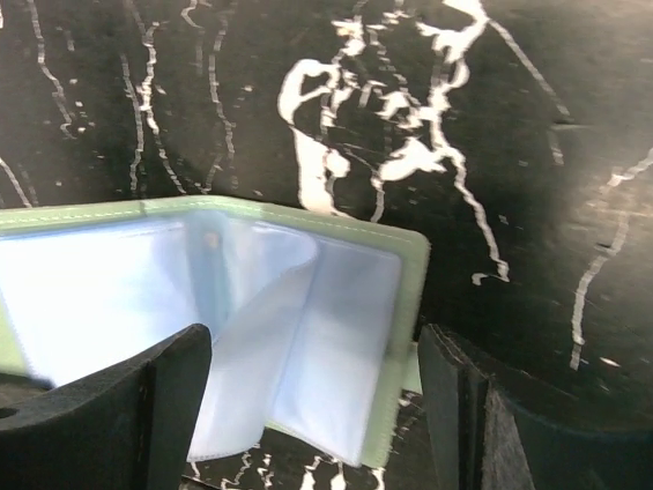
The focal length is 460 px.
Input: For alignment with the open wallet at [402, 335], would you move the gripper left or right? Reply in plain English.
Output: The open wallet at [402, 335] lies to the gripper's right.
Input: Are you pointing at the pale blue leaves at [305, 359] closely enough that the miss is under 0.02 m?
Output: No.
